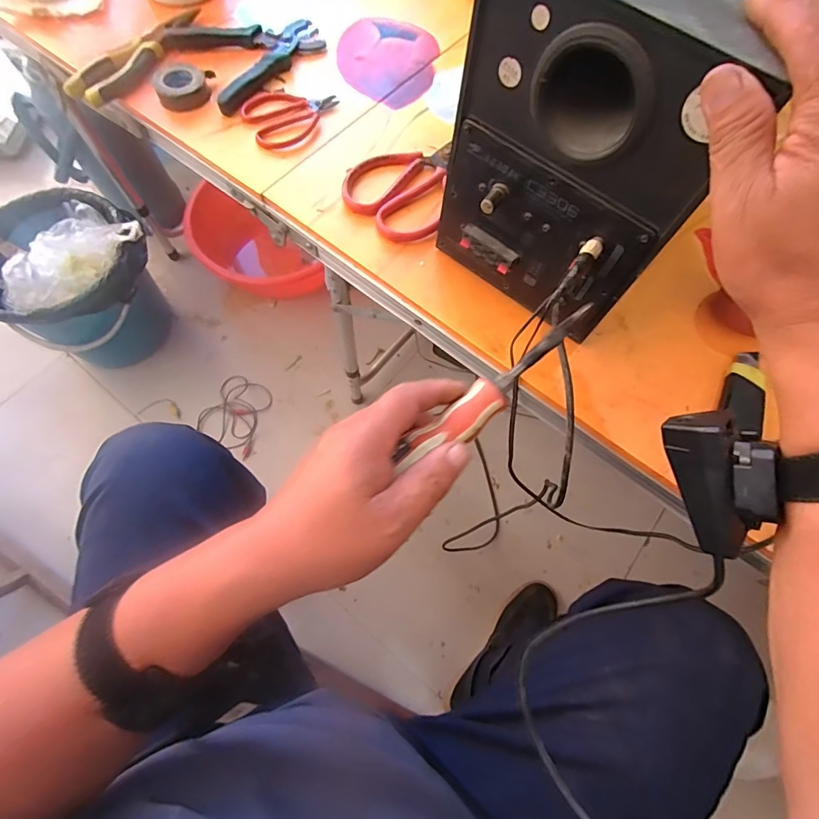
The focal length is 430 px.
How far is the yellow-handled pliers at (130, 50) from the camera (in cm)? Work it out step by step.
Opposite edges: (62, 88), (197, 14)
Real size across the view ≈ 17.2 cm
Apparent size = √((197 - 62)² + (88 - 14)²) = 154 px
Distance from the camera = focal length × real size / apparent size = 430 × 17.2 / 154 = 48.0 cm
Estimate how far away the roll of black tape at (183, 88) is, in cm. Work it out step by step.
Opposite edges: (152, 78), (213, 78)
Real size across the view ≈ 6.6 cm
Apparent size = 213 - 152 = 61 px
Distance from the camera = focal length × real size / apparent size = 430 × 6.6 / 61 = 46.5 cm
